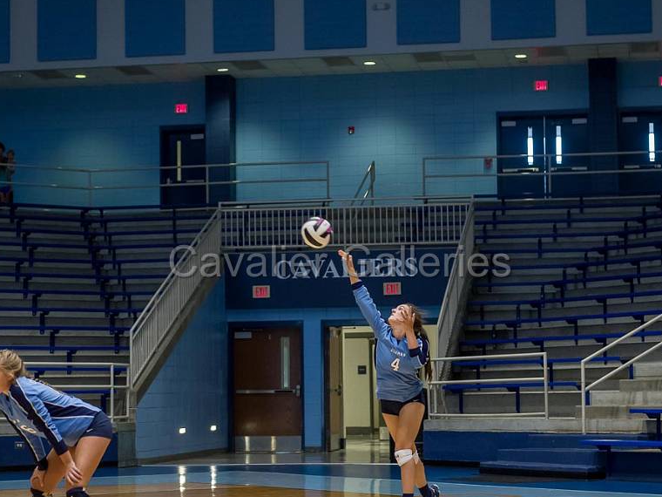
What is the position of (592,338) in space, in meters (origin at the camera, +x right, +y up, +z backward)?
(4.22, -1.45, -19.44)

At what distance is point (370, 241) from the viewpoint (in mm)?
23904

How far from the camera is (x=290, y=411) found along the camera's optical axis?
946 inches

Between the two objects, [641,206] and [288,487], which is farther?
[641,206]

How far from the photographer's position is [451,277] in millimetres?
21073

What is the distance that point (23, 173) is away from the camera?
29.2 meters

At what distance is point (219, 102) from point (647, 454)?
16013mm

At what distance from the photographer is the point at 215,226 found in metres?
23.8

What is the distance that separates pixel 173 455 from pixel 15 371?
14116 millimetres

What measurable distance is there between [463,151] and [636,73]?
13.9 feet

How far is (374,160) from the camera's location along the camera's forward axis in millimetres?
27801

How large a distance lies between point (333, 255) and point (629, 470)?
9.87 meters

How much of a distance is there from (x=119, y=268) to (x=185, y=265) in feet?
7.71

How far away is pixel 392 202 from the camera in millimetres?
27301

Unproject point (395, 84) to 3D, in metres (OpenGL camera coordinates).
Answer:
(1.49, 3.82, -28.15)

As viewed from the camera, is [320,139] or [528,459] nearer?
[528,459]

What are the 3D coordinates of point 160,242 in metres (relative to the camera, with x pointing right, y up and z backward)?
(-3.50, 0.12, -24.88)

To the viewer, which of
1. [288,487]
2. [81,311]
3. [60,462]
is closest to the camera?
[60,462]

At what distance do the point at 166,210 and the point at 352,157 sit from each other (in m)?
4.53

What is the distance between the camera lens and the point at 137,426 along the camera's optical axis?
20.1m

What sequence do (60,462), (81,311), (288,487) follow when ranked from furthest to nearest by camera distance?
(81,311) > (288,487) > (60,462)

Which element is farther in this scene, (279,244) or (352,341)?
(352,341)

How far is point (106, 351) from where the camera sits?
2159cm
